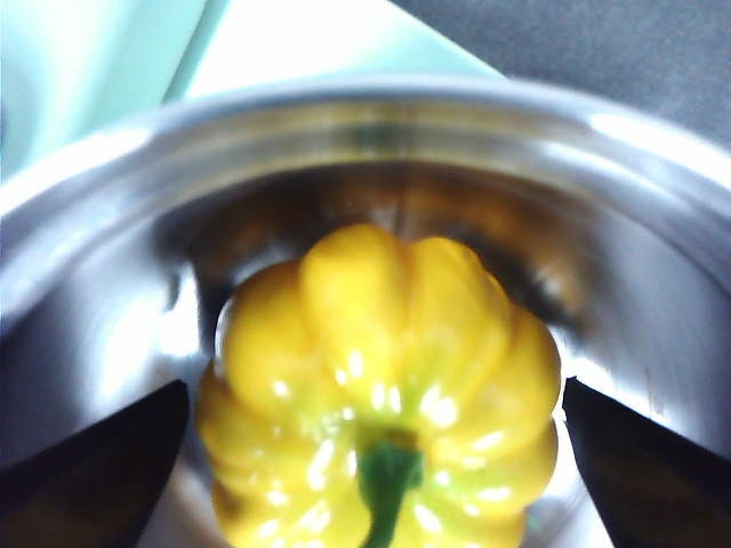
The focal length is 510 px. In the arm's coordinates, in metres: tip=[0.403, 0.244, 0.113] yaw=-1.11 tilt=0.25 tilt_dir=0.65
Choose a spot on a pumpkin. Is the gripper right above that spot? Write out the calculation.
Pumpkin: at (382, 441)
Going straight down, the gripper lands at: (378, 396)
Error right in the picture ≈ 0.001 m
Error up in the picture ≈ 0.002 m
Picture right, in the arm's axes = (cos(yaw), sin(yaw)) = (cos(-1.11), sin(-1.11)) = (0.445, -0.896)
Picture up, in the arm's axes = (-sin(yaw), cos(yaw)) = (0.896, 0.445)
Move = error right × picture right + error up × picture up = 0.001 × (0.445, -0.896) + 0.002 × (0.896, 0.445) = (0.002, 0.000) m
New position = tip + move = (0.403, 0.244) + (0.002, 0.000) = (0.405, 0.244) m
Length of the move = √(0.002² + 0.000²) = 0.002 m
Lined up (within 0.02 m)? 0.002 < 0.02, so yes
